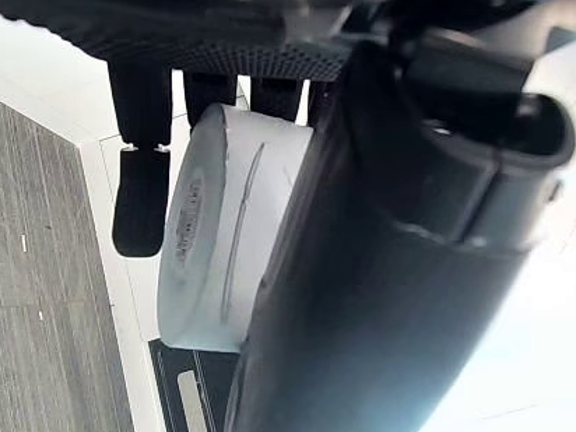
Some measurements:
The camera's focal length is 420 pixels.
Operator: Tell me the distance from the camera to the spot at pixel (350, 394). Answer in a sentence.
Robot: Seen from the camera, the spot at pixel (350, 394) lies at a depth of 64 mm.
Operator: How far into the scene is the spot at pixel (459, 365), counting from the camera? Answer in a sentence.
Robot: Looking through the camera, the spot at pixel (459, 365) is about 63 mm away.
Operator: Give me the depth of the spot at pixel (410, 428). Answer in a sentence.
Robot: The spot at pixel (410, 428) is at a depth of 69 mm.
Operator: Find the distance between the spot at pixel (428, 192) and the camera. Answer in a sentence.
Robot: The camera sees the spot at pixel (428, 192) at a depth of 48 mm.
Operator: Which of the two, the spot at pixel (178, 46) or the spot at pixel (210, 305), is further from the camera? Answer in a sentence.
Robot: In this photo, of the spot at pixel (178, 46) and the spot at pixel (210, 305), the more distant one is the spot at pixel (210, 305).
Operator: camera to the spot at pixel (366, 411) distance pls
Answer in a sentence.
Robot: Along the camera's viewing axis, the spot at pixel (366, 411) is 66 mm out.
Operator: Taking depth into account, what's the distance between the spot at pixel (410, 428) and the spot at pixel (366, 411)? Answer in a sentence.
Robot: Between the spot at pixel (410, 428) and the spot at pixel (366, 411), the distance is 9 mm.
